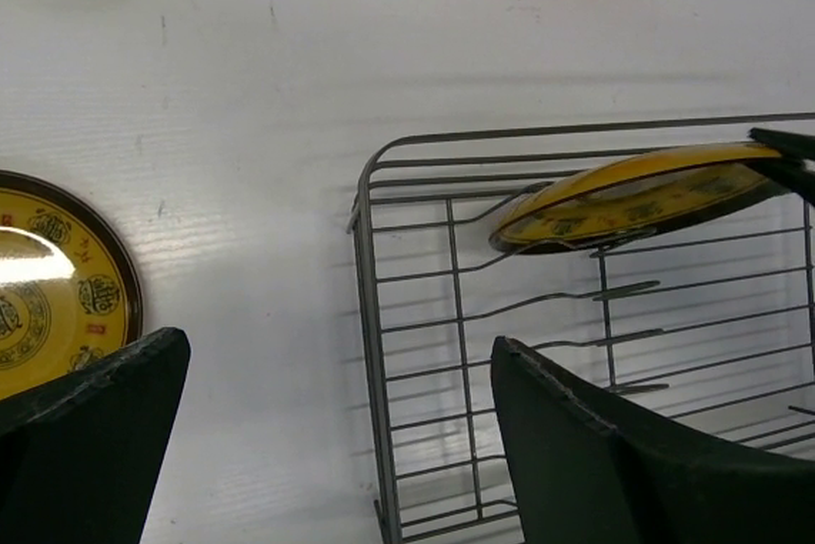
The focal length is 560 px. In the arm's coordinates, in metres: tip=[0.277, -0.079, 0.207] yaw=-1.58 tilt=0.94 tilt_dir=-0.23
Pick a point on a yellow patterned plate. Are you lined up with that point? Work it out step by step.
Yellow patterned plate: at (20, 286)
Going straight down, the gripper lands at: (257, 319)
Gap right in the picture ≈ -0.126 m
Gap up in the picture ≈ 0.019 m
Picture right, in the arm's axes = (cos(yaw), sin(yaw)) = (cos(-1.58), sin(-1.58)) = (-0.009, -1.000)
Picture up, in the arm's axes = (-sin(yaw), cos(yaw)) = (1.000, -0.009)
Move = gap right * picture right + gap up * picture up = -0.126 * (-0.009, -1.000) + 0.019 * (1.000, -0.009) = (0.020, 0.126) m
New position = tip + move = (0.277, -0.079) + (0.020, 0.126) = (0.297, 0.047) m
Length of the move = sqrt(0.020^2 + 0.126^2) = 0.128 m
Lined up (within 0.02 m)? 0.128 >= 0.02, so no
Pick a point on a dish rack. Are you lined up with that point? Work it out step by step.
Dish rack: at (692, 320)
Going straight down, the gripper lands at: (257, 319)
Gap right in the picture ≈ 0.326 m
Gap up in the picture ≈ -0.003 m
Picture right, in the arm's axes = (cos(yaw), sin(yaw)) = (cos(-1.58), sin(-1.58)) = (-0.009, -1.000)
Picture up, in the arm's axes = (-sin(yaw), cos(yaw)) = (1.000, -0.009)
Move = gap right * picture right + gap up * picture up = 0.326 * (-0.009, -1.000) + (-0.003) * (1.000, -0.009) = (-0.006, -0.326) m
New position = tip + move = (0.277, -0.079) + (-0.006, -0.326) = (0.271, -0.405) m
Length of the move = sqrt((-0.006)^2 + (-0.326)^2) = 0.326 m
Lined up (within 0.02 m)? 0.326 >= 0.02, so no
